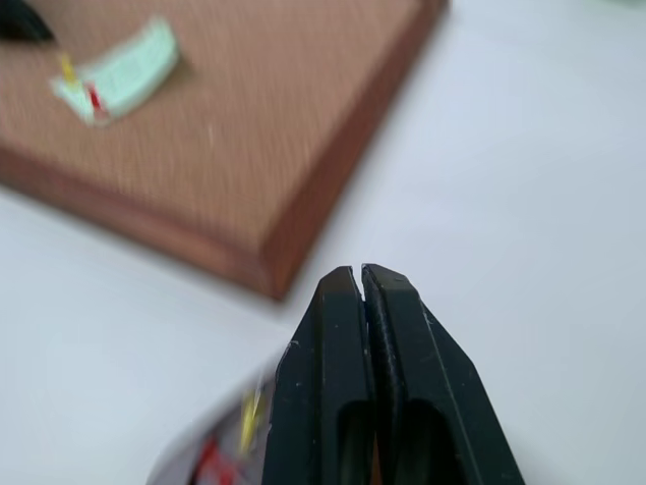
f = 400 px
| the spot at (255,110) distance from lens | 0.22 meters |
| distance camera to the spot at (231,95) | 0.22 meters |
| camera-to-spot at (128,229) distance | 0.17 meters |
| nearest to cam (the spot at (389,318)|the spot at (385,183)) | the spot at (389,318) |
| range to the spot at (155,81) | 0.23 meters |
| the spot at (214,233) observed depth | 0.17 meters |
